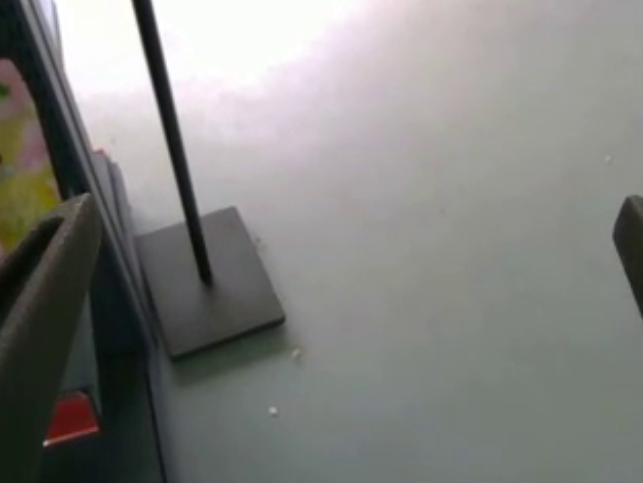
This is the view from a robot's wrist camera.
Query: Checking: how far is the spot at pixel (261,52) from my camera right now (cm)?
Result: About 175.4 centimetres from the camera.
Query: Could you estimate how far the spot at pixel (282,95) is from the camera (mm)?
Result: Close to 1659 millimetres.
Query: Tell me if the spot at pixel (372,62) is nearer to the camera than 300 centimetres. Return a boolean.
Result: True
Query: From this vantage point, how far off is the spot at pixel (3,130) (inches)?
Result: Maybe 24.0 inches.
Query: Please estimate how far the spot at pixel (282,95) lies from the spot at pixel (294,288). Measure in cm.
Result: Around 56.1 centimetres.
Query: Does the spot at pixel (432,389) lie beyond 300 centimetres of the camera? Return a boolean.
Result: False
